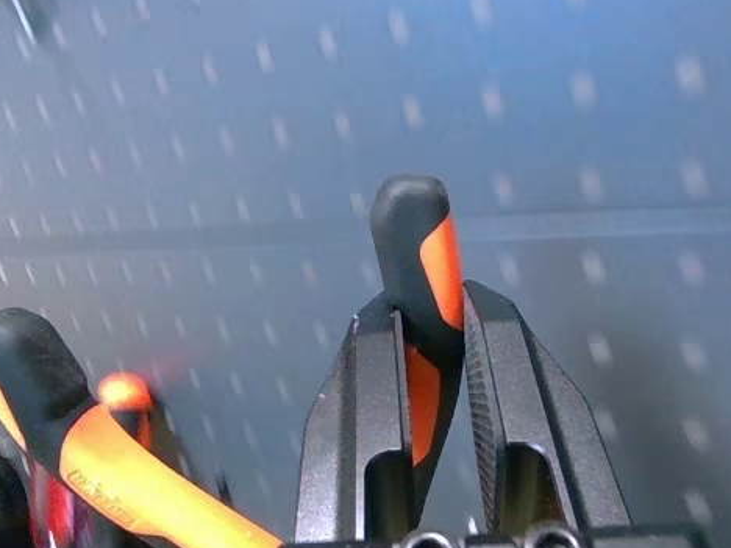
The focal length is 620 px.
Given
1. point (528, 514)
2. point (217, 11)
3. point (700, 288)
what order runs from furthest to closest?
point (217, 11), point (700, 288), point (528, 514)

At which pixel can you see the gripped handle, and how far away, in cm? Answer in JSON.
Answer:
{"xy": [424, 300], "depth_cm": 10.9}

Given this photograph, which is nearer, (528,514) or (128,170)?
(528,514)

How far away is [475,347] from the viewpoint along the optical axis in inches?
3.97

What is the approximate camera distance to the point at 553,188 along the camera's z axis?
6.86 inches

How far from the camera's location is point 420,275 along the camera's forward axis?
107mm

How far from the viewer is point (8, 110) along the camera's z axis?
290 mm

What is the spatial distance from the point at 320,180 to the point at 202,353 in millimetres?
94

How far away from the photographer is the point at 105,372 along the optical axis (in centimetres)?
29.7

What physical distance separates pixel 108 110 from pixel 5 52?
0.217ft

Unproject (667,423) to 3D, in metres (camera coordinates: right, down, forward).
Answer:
(0.081, 0.040, 0.162)

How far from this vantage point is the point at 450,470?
0.665 feet

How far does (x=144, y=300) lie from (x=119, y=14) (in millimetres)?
117

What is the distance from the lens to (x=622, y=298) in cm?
16.5

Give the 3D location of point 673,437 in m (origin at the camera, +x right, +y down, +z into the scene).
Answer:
(0.083, 0.044, 0.162)

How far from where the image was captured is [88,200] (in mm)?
280

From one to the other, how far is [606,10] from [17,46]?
247 mm

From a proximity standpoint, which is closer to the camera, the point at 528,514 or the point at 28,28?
the point at 528,514
